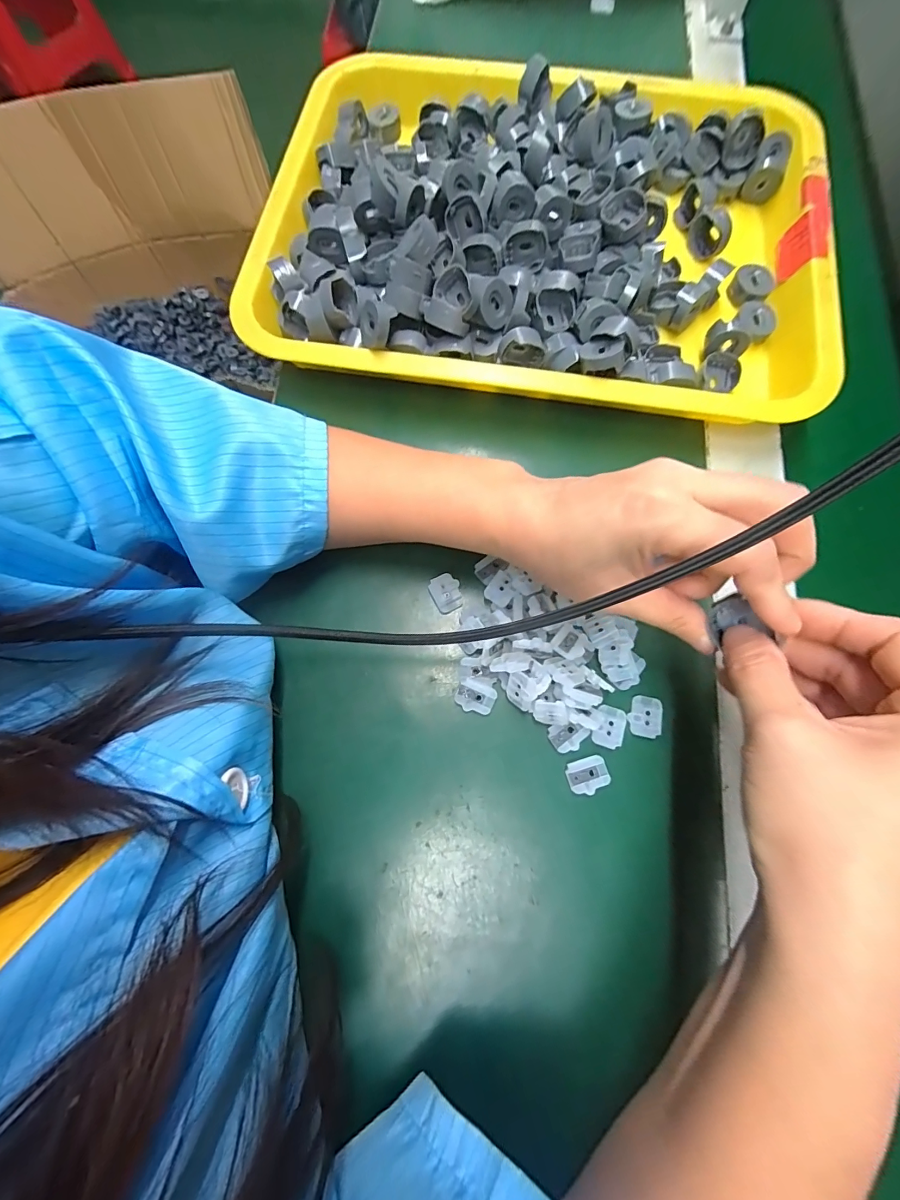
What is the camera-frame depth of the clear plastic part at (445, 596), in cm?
25.8
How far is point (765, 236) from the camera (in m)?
0.28
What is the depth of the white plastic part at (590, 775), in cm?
22.9
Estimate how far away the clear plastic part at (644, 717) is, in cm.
23.6
